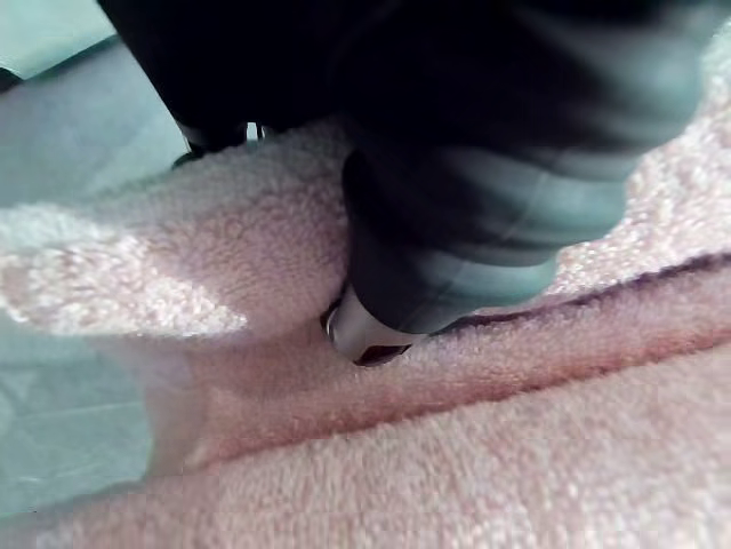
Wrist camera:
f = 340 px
camera depth of the surface at (699, 477): 3 in
the surface at (692, 437) or the surface at (595, 31) farther away: The surface at (692, 437)
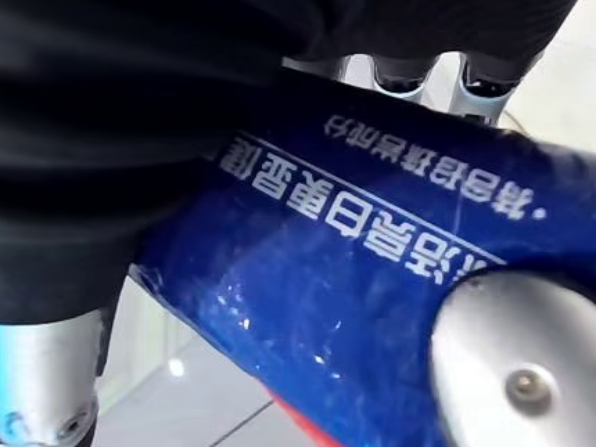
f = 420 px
camera depth of the surface at (233, 306): 3 in
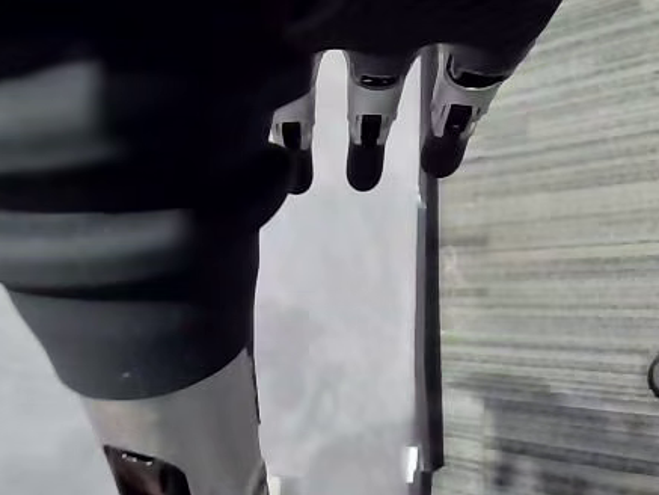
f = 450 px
camera depth of the surface at (65, 485): 8 in
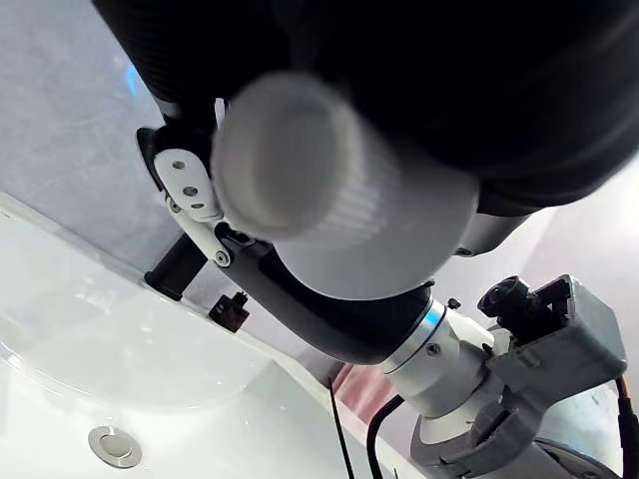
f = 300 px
camera depth of the surface at (593, 440): 5 in
